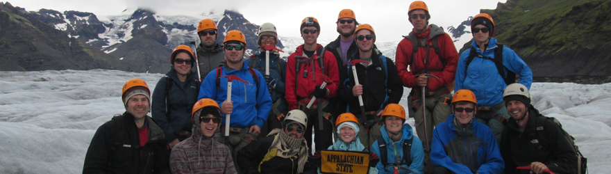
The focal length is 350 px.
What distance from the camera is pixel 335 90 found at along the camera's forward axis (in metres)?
6.36

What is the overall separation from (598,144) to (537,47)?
252 ft

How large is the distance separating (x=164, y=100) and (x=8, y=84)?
24852 millimetres

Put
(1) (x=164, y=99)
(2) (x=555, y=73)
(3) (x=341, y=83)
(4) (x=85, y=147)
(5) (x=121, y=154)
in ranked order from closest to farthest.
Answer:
(5) (x=121, y=154)
(1) (x=164, y=99)
(3) (x=341, y=83)
(4) (x=85, y=147)
(2) (x=555, y=73)

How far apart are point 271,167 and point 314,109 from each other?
1.47m

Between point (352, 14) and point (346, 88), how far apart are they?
5.32 ft

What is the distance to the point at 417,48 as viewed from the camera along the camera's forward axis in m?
6.65

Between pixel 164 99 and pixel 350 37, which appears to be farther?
pixel 350 37

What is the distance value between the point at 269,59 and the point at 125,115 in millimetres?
3000

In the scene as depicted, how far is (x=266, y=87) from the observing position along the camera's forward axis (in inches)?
248

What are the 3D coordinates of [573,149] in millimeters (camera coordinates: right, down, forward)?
(3739, 866, 4914)

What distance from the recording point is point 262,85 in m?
6.24

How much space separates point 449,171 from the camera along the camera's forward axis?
540 centimetres

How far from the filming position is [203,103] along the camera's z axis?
5094mm

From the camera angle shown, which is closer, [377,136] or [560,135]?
[560,135]

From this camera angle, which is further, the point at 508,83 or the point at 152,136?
the point at 508,83

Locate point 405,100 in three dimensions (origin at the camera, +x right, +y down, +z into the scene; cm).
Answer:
(715, 97, 2533)

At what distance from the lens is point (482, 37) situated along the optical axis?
6.11m

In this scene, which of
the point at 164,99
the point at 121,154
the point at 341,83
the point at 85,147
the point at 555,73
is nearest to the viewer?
the point at 121,154

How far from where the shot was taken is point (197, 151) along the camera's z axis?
498 cm

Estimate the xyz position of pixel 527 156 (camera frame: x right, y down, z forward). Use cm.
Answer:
(326, 102, 518)

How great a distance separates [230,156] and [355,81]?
2.65 m

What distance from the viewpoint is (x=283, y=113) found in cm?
663
